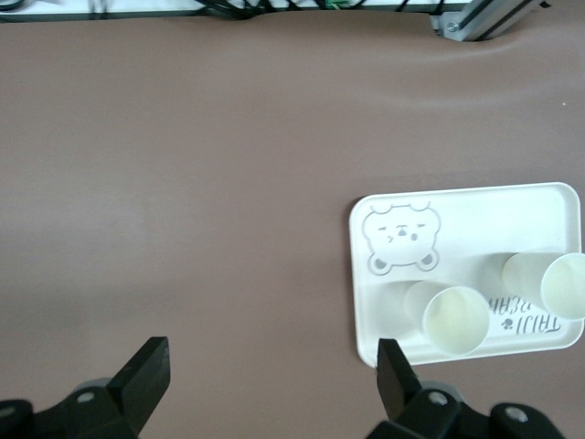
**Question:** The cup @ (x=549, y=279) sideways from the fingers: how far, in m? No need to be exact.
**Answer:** Right by 0.31 metres.

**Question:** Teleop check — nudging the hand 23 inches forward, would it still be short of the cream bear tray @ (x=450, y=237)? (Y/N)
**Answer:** N.

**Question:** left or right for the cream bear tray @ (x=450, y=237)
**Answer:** Right.

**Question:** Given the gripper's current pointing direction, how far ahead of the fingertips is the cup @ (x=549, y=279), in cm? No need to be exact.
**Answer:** ~25 centimetres.

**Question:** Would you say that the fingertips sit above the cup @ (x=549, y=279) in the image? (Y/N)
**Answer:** N.

